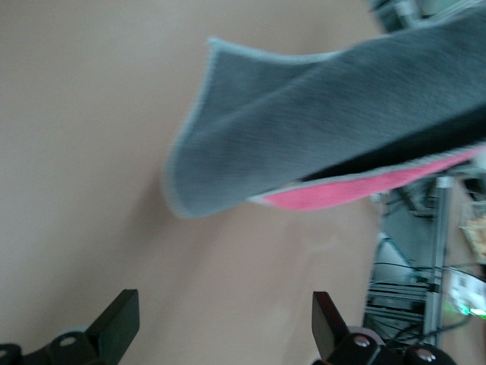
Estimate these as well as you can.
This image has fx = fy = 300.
Is the towel at (x=304, y=136) right of the gripper or left of it?
Answer:
right
What's the depth to the towel at (x=304, y=136)?
Answer:
18.5 centimetres
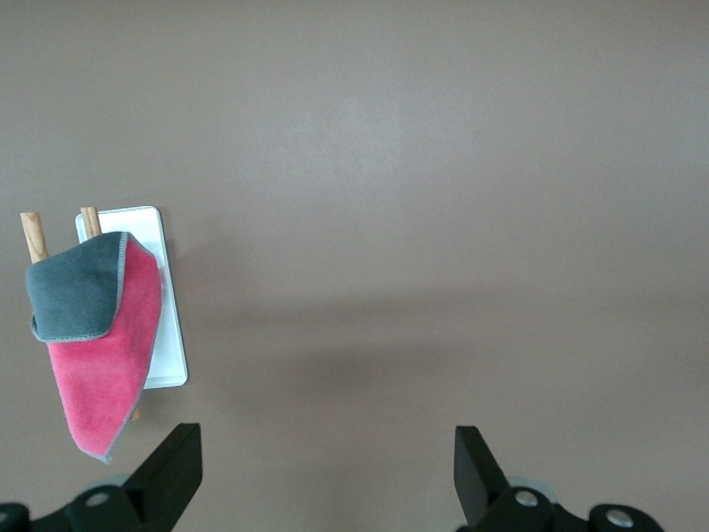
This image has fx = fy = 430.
Is the towel at (x=100, y=344) right of the gripper or left of it?
Answer:
left
What's the depth to the towel at (x=100, y=344)?
Answer:
45.0 centimetres
